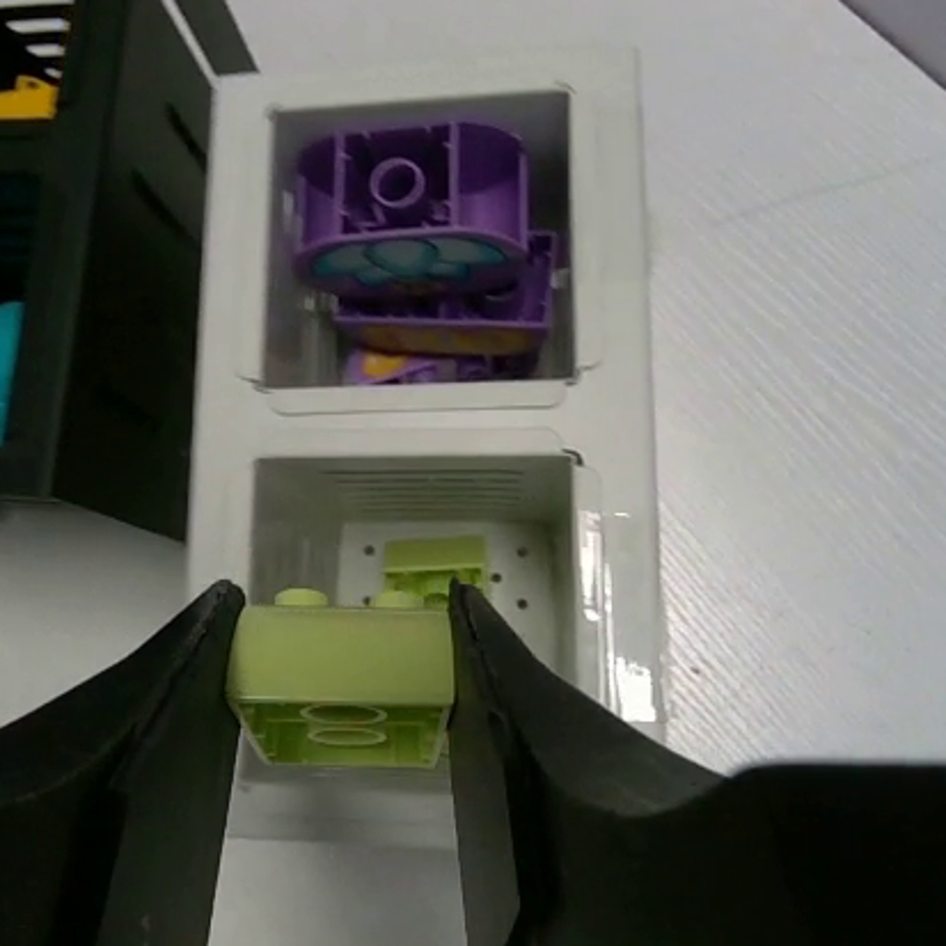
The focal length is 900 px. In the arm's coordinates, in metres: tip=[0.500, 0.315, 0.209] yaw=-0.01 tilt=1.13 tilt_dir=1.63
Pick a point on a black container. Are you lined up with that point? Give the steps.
Black container: pixel (124, 218)
Going straight down, the gripper lands at: (347, 605)
Gap right in the picture ≈ -0.077 m
Gap up in the picture ≈ 0.116 m
Picture right, in the arm's axes = (cos(yaw), sin(yaw)) = (cos(-0.01), sin(-0.01)) = (1.000, -0.010)
Picture up, in the arm's axes = (-sin(yaw), cos(yaw)) = (0.010, 1.000)
Move = gap right · picture right + gap up · picture up = -0.077 · (1.000, -0.010) + 0.116 · (0.010, 1.000) = (-0.076, 0.117) m
New position = tip + move = (0.500, 0.315) + (-0.076, 0.117) = (0.424, 0.432) m
Length of the move = √((-0.076)² + 0.117²) = 0.140 m
Lined up (within 0.02 m)? 0.140 ≥ 0.02, so no
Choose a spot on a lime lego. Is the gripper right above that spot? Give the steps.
Lime lego: pixel (340, 699)
Going straight down, the gripper lands at: (347, 605)
Gap right in the picture ≈ 0.003 m
Gap up in the picture ≈ -0.016 m
Picture right, in the arm's axes = (cos(yaw), sin(yaw)) = (cos(-0.01), sin(-0.01)) = (1.000, -0.010)
Picture up, in the arm's axes = (-sin(yaw), cos(yaw)) = (0.010, 1.000)
Move = gap right · picture right + gap up · picture up = 0.003 · (1.000, -0.010) + (-0.016) · (0.010, 1.000) = (0.003, -0.016) m
New position = tip + move = (0.500, 0.315) + (0.003, -0.016) = (0.503, 0.299) m
Length of the move = √(0.003² + (-0.016)²) = 0.016 m
Lined up (within 0.02 m)? 0.016 < 0.02, so yes
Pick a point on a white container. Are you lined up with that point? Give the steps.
White container: pixel (626, 218)
Going straight down, the gripper lands at: (347, 605)
Gap right in the picture ≈ 0.056 m
Gap up in the picture ≈ 0.095 m
Picture right, in the arm's axes = (cos(yaw), sin(yaw)) = (cos(-0.01), sin(-0.01)) = (1.000, -0.010)
Picture up, in the arm's axes = (-sin(yaw), cos(yaw)) = (0.010, 1.000)
Move = gap right · picture right + gap up · picture up = 0.056 · (1.000, -0.010) + 0.095 · (0.010, 1.000) = (0.057, 0.094) m
New position = tip + move = (0.500, 0.315) + (0.057, 0.094) = (0.557, 0.409) m
Length of the move = √(0.057² + 0.094²) = 0.110 m
Lined up (within 0.02 m)? 0.110 ≥ 0.02, so no
